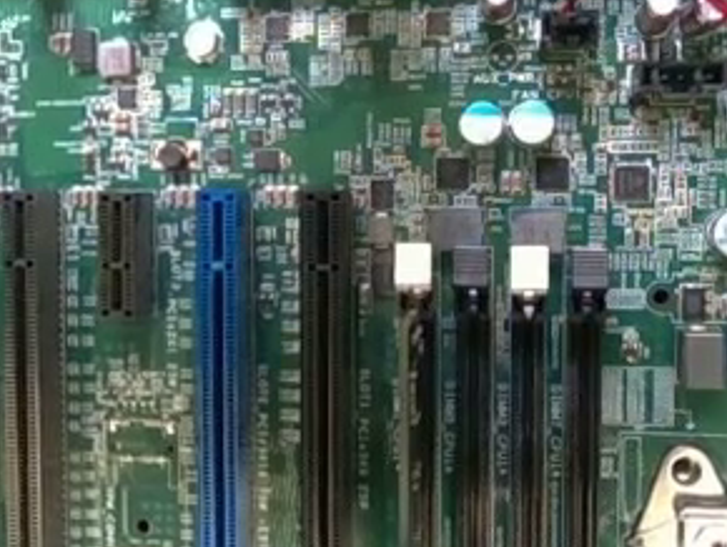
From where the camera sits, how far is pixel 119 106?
20.0 cm

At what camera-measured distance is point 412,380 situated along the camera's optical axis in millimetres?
190

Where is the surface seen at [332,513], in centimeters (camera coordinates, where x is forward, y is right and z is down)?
(19.1, -0.6, 4.6)

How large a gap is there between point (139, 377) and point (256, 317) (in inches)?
1.12

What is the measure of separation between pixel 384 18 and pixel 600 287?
67 millimetres

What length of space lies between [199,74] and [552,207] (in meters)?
0.075

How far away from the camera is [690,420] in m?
0.189

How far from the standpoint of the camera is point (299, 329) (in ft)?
0.633

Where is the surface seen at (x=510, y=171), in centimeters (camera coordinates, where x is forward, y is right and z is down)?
(19.0, 2.8, -2.0)

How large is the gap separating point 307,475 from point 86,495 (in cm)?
5.1

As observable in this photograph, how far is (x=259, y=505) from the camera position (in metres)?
0.202

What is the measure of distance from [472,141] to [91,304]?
0.085 metres

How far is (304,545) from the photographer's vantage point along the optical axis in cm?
19.4

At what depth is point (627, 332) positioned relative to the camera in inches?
7.44

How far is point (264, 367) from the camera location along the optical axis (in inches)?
7.86

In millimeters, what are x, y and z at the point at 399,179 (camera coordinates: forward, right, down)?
(193, 7, -19)

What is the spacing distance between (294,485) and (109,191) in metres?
0.069

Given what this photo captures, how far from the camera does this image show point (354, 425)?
0.198 metres
